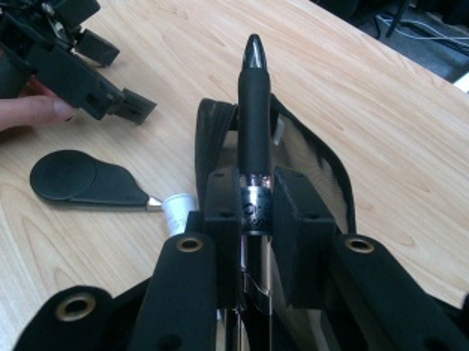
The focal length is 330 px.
Q1. Looking at this image, is the black teardrop-shaped fob placed to the right or the left of the small white cap at pixel (180, 204)? Return JSON.
A1. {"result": "left"}

Q2. Quick one: in the image, is the black pouch down or up from the small white cap at pixel (180, 204)? Return JSON.
A2. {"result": "up"}

Q3. Getting the black pouch to the black teardrop-shaped fob means moving it which way on screen, right or left? Return JSON.
A3. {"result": "left"}

Q4. The black pouch remains still. In the picture, must the black teardrop-shaped fob travel down or up to get to it? Return JSON.
A4. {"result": "up"}

